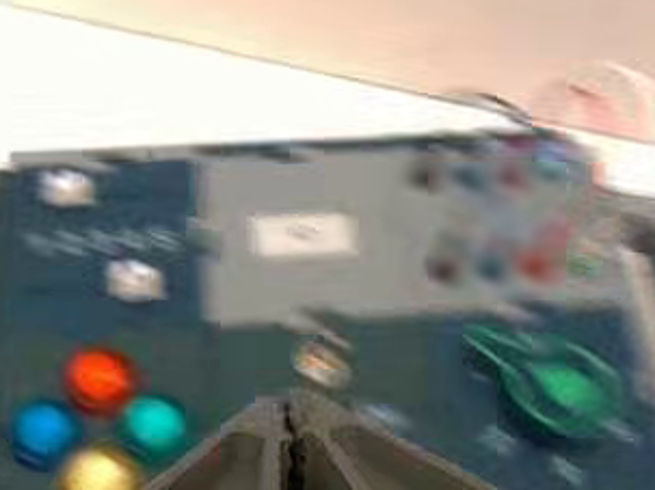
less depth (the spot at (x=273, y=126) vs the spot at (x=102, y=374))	spot at (x=102, y=374)
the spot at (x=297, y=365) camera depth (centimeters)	41.5
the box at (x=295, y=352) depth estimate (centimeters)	42.0
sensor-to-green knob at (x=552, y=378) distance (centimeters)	39.9
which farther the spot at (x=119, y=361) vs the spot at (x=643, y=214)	spot at (x=643, y=214)
